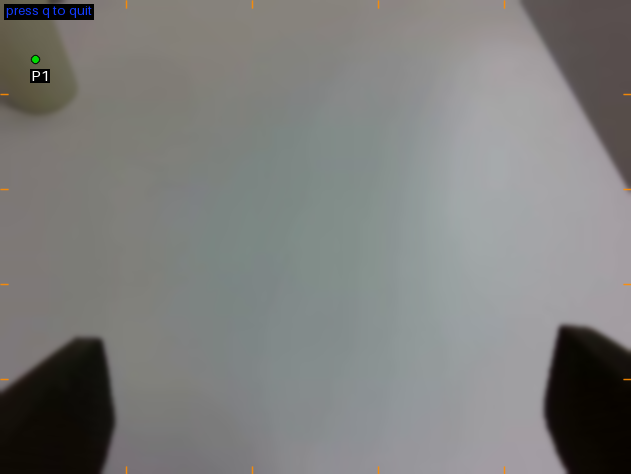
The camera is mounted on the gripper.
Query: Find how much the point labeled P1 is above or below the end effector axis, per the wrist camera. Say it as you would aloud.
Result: twenty millimetres up
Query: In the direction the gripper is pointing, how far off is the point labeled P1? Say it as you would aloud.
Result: three hundred ninety-three millimetres
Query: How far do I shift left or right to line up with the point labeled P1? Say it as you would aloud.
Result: two hundred eight millimetres left
